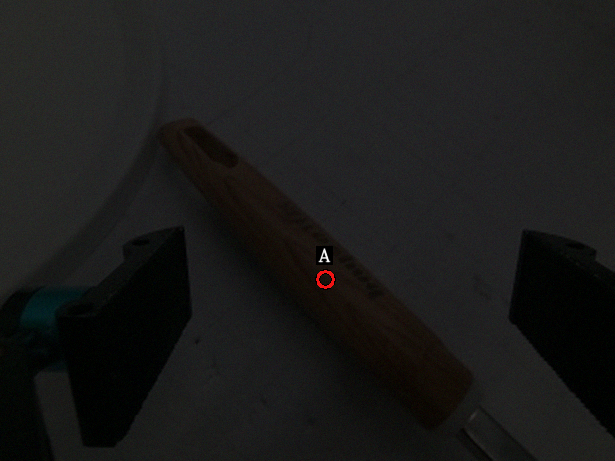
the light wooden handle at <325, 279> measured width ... 2.0 centimetres.
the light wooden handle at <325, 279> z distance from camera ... 11.3 centimetres.
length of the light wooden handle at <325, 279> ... 12.3 centimetres.
